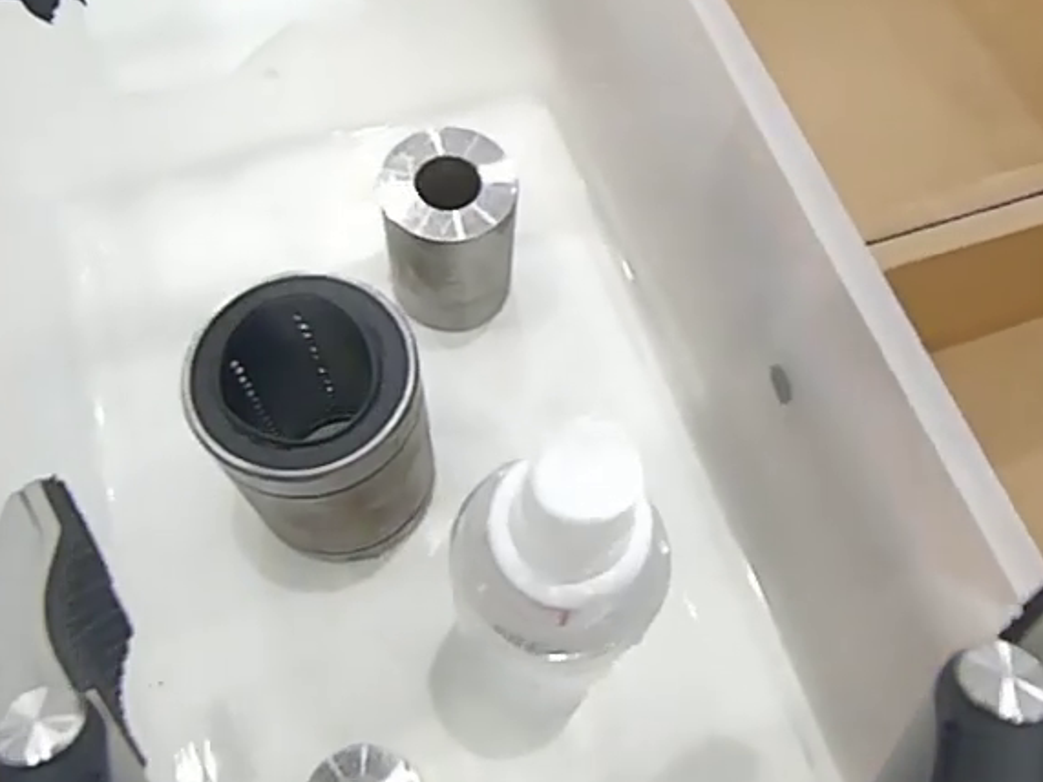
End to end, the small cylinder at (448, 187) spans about 55mm.
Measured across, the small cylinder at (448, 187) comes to 34mm.
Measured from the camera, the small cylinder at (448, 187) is 239mm away.
